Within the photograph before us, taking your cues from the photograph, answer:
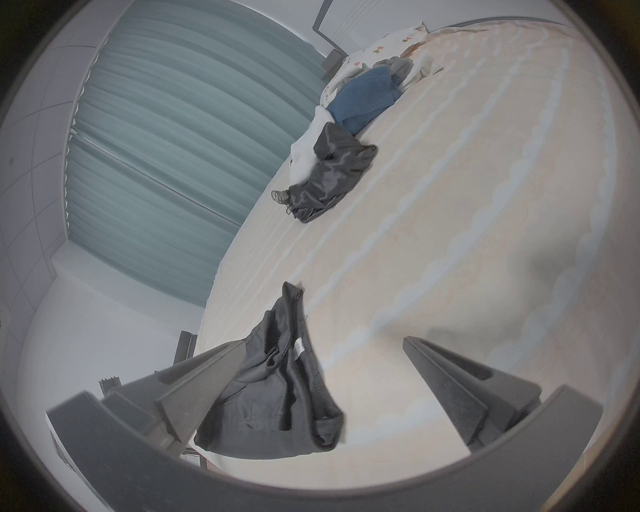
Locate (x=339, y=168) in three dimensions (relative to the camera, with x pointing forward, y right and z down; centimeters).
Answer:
(24.3, 3.0, -13.2)

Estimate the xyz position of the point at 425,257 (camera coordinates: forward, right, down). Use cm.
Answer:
(12.9, 8.7, 0.1)

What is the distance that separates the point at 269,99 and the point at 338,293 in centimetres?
158.8

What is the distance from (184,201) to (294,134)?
121.3 centimetres

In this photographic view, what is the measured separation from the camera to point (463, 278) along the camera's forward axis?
9.9 cm

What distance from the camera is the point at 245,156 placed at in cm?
128.7

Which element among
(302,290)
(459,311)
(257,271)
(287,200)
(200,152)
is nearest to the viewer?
(459,311)

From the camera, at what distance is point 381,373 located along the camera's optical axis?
0.375ft

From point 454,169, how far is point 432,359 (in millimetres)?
170

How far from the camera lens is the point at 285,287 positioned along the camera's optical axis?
0.25 meters

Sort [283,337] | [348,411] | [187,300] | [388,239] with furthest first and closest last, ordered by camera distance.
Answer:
[187,300], [283,337], [388,239], [348,411]

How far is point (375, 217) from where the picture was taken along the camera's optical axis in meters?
0.20

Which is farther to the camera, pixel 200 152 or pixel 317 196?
pixel 200 152

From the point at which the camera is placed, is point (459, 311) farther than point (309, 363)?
No

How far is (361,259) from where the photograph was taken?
0.19m

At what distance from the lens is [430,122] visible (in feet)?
0.58

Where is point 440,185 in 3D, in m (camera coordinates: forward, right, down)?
(0.140, 0.117, -0.069)

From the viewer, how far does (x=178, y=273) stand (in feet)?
6.08

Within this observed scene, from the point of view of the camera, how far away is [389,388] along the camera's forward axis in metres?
0.10

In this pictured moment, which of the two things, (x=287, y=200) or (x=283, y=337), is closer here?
(x=283, y=337)

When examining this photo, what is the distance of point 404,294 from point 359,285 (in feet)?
0.16

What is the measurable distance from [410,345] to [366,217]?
0.525ft

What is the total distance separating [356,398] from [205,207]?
1869 mm
